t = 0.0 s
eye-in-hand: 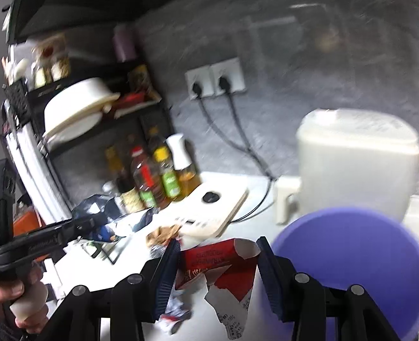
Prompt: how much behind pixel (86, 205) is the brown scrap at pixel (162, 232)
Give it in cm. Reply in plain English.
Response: The depth gap between pixel (86, 205) and the farther brown scrap at pixel (162, 232) is 26.2 centimeters.

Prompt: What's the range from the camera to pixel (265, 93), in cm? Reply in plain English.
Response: The distance between the camera and pixel (265, 93) comes out to 43.8 centimeters.

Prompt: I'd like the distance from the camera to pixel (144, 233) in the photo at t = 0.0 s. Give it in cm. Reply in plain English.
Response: The depth of pixel (144, 233) in the photo at t = 0.0 s is 53.4 centimeters.

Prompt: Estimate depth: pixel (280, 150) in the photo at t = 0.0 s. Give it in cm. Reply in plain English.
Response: Pixel (280, 150) in the photo at t = 0.0 s is at a depth of 48.7 centimeters.

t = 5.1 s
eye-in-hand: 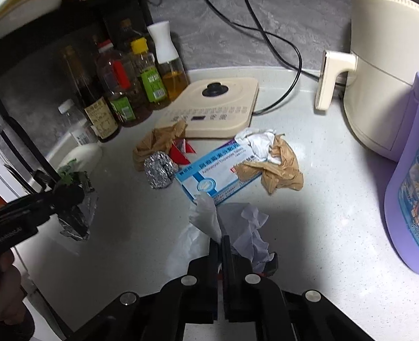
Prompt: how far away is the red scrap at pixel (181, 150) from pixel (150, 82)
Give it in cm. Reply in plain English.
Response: The segment joining pixel (150, 82) and the red scrap at pixel (181, 150) has a length of 22.7 centimeters.

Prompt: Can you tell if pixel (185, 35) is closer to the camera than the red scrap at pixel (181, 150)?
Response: Nope

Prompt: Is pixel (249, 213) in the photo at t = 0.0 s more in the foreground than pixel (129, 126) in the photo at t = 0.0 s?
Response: Yep

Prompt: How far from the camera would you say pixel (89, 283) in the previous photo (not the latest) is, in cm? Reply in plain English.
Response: In camera coordinates, pixel (89, 283) in the previous photo (not the latest) has a depth of 37.9 centimeters.

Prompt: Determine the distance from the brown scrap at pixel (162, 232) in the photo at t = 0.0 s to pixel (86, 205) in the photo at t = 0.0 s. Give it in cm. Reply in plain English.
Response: From the brown scrap at pixel (162, 232) in the photo at t = 0.0 s to pixel (86, 205) in the photo at t = 0.0 s it is 28.9 centimeters.

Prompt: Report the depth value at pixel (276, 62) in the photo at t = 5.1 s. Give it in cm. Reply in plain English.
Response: From where the picture was taken, pixel (276, 62) in the photo at t = 5.1 s is about 39.0 centimeters away.

